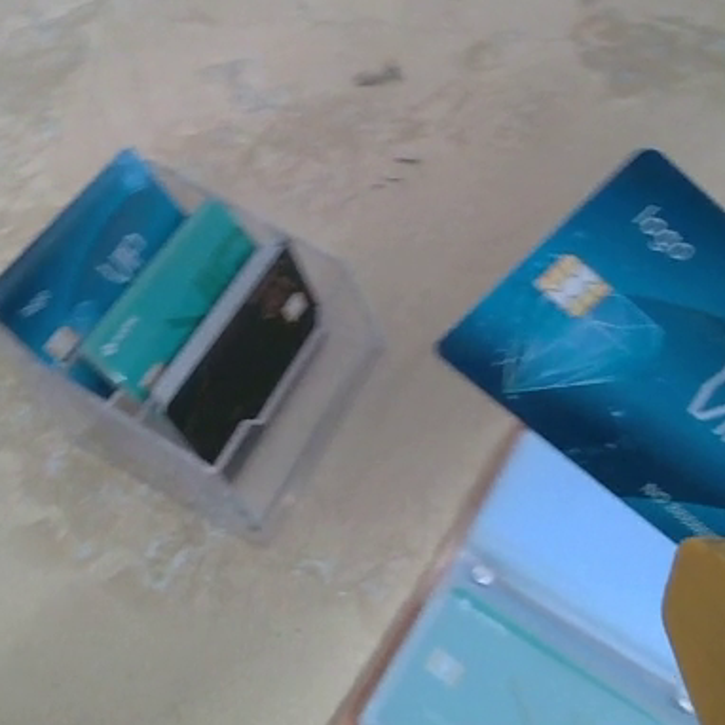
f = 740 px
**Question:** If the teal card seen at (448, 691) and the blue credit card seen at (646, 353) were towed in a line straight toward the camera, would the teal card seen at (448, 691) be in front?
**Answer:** no

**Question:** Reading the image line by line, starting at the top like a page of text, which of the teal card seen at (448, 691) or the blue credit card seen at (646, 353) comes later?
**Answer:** the teal card

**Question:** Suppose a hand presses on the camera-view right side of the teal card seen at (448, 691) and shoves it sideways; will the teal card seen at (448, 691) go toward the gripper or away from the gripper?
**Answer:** toward the gripper

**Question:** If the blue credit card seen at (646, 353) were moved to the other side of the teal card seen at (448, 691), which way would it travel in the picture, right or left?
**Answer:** left

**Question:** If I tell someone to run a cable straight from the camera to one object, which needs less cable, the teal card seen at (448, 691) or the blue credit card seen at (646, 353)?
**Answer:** the blue credit card

